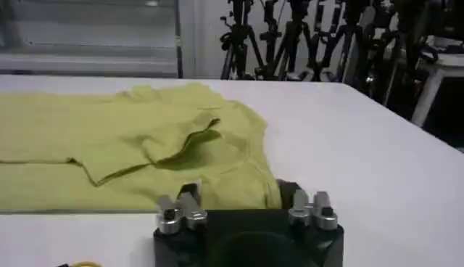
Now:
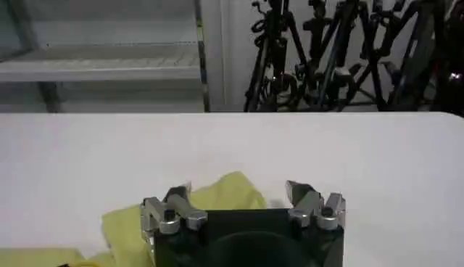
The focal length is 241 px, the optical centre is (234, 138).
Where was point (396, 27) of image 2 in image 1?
[331, 44]
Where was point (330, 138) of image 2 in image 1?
[265, 91]
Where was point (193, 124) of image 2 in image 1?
[174, 84]
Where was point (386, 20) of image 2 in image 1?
[325, 39]
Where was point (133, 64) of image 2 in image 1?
[117, 60]
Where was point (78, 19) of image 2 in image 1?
[64, 21]
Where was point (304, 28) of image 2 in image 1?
[261, 38]
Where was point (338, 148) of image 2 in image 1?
[269, 95]
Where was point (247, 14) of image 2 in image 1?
[217, 28]
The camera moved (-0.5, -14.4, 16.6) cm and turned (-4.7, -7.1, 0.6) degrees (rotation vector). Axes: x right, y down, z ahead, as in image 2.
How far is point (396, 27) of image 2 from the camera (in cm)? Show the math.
In image 1: (331, 44)
Lens distortion: small
With the camera's turn undone = (331, 44) rotated by (4.7, 7.1, -0.6) degrees = (371, 12)
Shift in x = 371 - 396 = -25 px
Pixels from centre = 371 - 234 = 137 px
Depth = (focal length × move right - pixels from centre × move ahead) / shift = (241 × (-0.5) - 137 × 16.6) / (-25) = (-120.5 - 2274.2) / (-25) = -2394.7 / (-25) = 95.8 cm
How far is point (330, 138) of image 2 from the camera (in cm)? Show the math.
In image 1: (265, 91)
Lens distortion: small
With the camera's turn undone = (265, 91) rotated by (4.7, 7.1, -0.6) degrees = (296, 68)
Shift in y = 68 - 138 = -70 px
Pixels from centre = 68 - 138 = -70 px
Depth = (focal length × move down - pixels from centre × move ahead) / shift = (241 × (-14.4) - (-70) × 16.6) / (-70) = (-3470.4 - (-1162)) / (-70) = -2308.4 / (-70) = 33.0 cm
